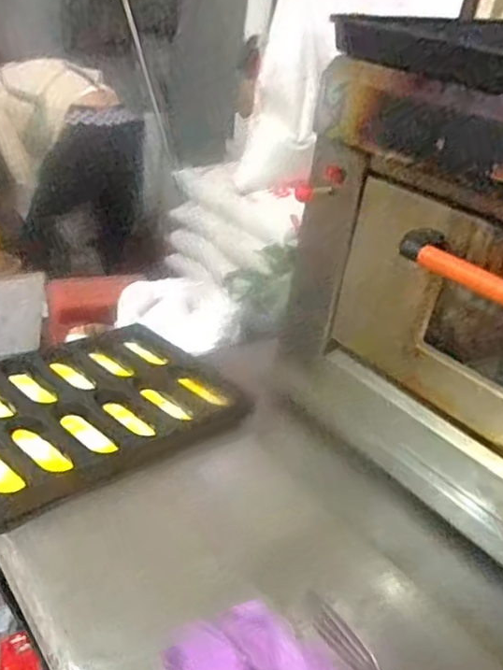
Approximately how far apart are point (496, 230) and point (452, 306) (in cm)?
13.0

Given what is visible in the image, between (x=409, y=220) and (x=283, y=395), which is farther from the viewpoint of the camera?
(x=283, y=395)

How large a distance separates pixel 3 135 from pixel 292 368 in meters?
1.82

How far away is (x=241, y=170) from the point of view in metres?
2.44

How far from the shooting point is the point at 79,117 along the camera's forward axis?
7.890 ft

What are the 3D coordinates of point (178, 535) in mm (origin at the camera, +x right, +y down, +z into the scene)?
(-121, 333, 988)

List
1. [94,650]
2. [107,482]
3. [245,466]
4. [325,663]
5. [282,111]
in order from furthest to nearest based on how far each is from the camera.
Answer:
[282,111], [245,466], [107,482], [94,650], [325,663]

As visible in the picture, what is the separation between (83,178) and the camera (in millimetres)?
2821

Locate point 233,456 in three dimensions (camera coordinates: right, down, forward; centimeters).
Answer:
(-3.8, 24.5, 122.2)

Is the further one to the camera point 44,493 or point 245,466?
point 245,466

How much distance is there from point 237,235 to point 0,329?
3.501ft

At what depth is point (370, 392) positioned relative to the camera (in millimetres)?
1227

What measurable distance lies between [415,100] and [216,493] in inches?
27.15

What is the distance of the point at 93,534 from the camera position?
3.144 feet

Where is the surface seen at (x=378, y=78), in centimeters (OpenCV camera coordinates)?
(18.1, -36.4, 112.4)

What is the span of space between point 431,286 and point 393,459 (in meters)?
0.31

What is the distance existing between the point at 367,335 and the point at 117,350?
539 mm

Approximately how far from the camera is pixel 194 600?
2.773ft

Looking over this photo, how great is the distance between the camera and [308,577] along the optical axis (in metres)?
0.97

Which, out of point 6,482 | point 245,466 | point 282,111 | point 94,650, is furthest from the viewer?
point 282,111

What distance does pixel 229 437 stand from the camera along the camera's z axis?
4.123ft

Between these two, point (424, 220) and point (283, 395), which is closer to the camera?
point (424, 220)

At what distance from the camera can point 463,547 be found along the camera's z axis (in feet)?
3.61
